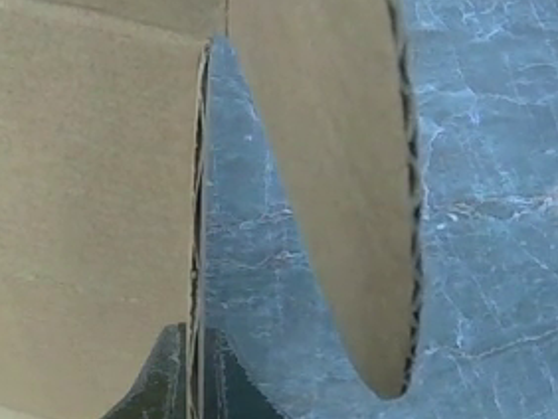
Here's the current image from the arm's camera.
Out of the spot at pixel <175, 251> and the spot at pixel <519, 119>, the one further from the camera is the spot at pixel <519, 119>.
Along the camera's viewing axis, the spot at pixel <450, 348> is 0.327 m out.
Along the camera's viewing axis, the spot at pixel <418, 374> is 0.323 m out.
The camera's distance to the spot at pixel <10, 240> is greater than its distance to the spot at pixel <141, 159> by 0.034 m.
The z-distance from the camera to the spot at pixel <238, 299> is 0.330 m.
